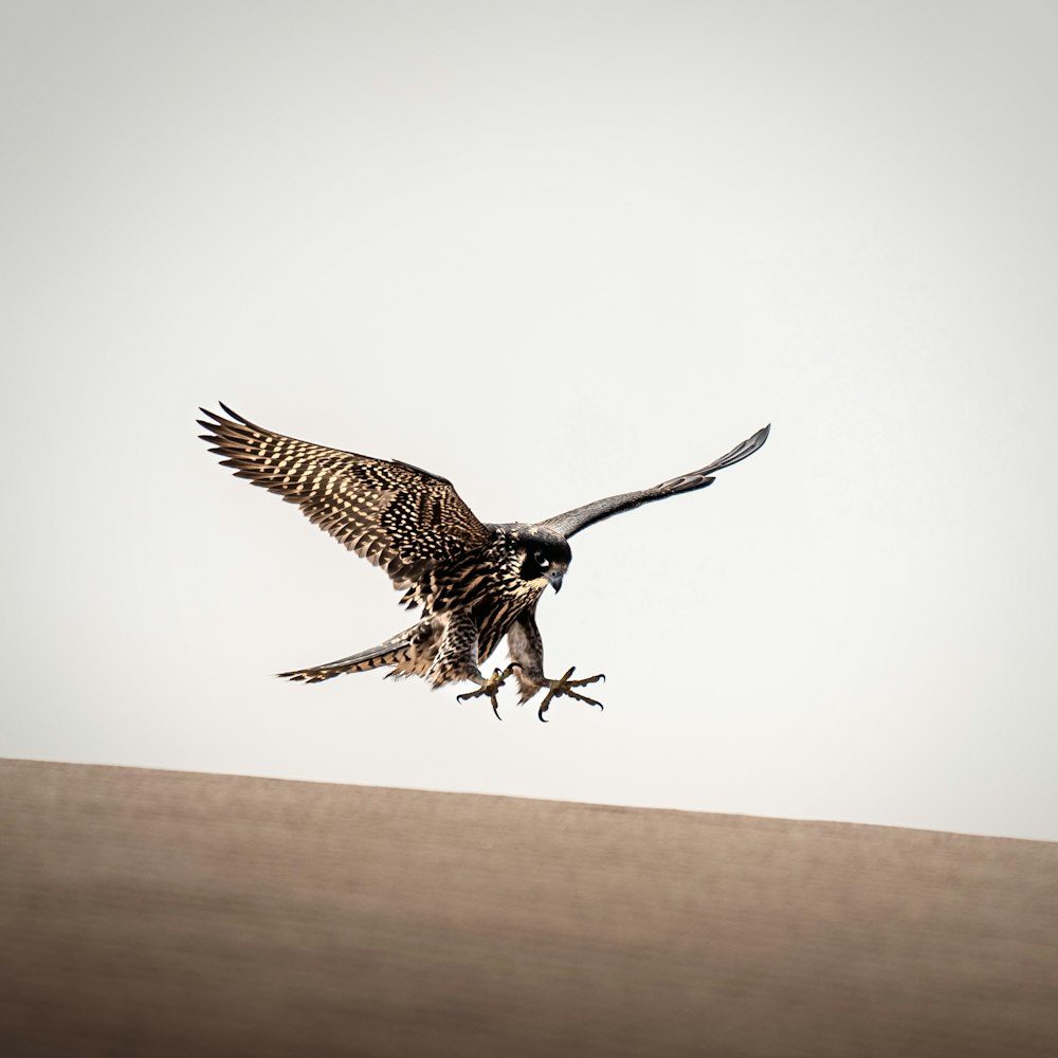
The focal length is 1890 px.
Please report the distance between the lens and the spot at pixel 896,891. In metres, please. 2.00 m
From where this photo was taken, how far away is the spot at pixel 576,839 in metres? 2.14 m
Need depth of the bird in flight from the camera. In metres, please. 2.57 m
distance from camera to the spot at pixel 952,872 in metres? 2.04 m
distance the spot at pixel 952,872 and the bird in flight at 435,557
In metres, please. 0.86 m
